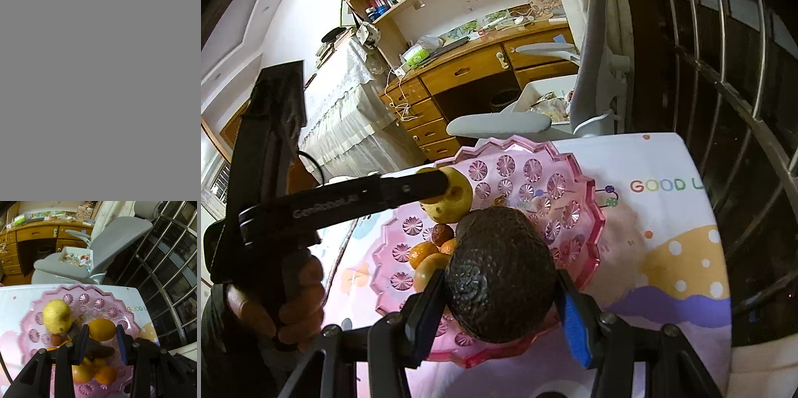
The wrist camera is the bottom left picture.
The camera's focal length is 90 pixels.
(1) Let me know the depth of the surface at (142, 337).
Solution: About 11.1 inches from the camera.
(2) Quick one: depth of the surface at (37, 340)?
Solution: 6.1 inches.
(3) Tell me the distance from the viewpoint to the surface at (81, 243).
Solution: Roughly 33.0 inches from the viewpoint.
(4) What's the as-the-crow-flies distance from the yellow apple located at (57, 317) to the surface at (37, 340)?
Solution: Just about 3.1 inches.
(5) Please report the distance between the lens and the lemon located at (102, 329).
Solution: Depth: 4.3 inches.
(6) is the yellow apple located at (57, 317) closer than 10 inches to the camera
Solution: yes
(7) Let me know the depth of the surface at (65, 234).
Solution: The camera is 28.0 inches from the surface at (65, 234).
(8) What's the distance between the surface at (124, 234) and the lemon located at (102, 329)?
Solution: ~16.3 inches
